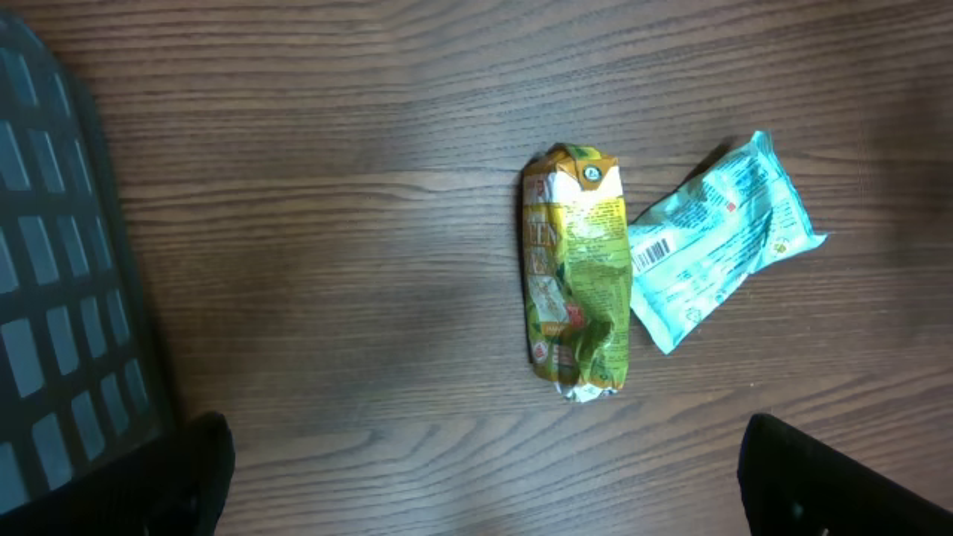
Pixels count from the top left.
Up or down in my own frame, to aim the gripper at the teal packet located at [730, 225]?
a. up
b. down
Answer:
b
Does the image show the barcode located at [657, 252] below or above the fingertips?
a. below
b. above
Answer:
b
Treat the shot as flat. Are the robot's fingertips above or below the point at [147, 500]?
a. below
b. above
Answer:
b
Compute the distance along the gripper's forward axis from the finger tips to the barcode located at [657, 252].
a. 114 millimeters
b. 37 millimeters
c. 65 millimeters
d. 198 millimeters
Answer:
d
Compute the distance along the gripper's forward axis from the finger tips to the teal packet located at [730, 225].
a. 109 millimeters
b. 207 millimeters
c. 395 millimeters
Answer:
b
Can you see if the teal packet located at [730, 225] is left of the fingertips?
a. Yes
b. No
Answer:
b
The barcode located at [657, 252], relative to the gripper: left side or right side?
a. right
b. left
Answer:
a
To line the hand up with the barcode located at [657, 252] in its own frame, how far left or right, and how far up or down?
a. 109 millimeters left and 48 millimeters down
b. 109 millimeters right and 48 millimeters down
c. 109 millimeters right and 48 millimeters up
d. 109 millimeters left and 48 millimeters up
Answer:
b
